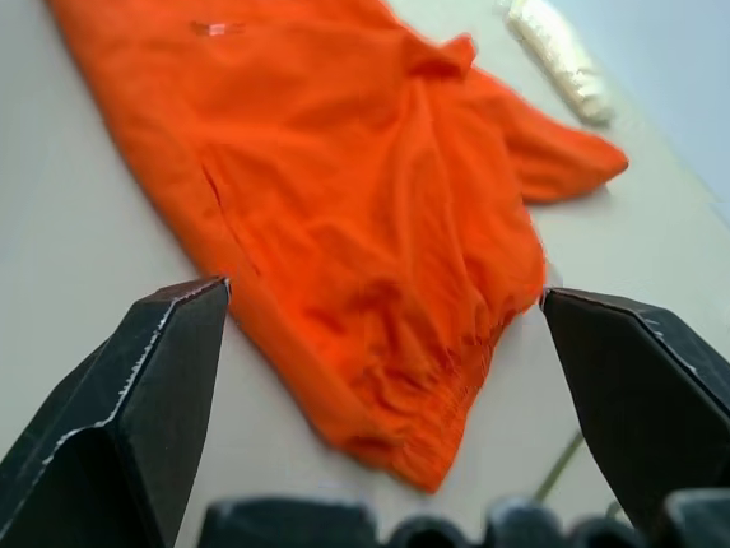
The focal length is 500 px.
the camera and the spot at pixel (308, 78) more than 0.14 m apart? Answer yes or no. Yes.
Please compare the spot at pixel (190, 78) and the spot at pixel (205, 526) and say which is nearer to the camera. The spot at pixel (205, 526).
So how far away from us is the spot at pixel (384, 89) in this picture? 0.341 m.
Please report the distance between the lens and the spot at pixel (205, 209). 0.238 m.
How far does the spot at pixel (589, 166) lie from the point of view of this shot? 0.426 m.
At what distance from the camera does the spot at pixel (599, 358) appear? 0.083 m.
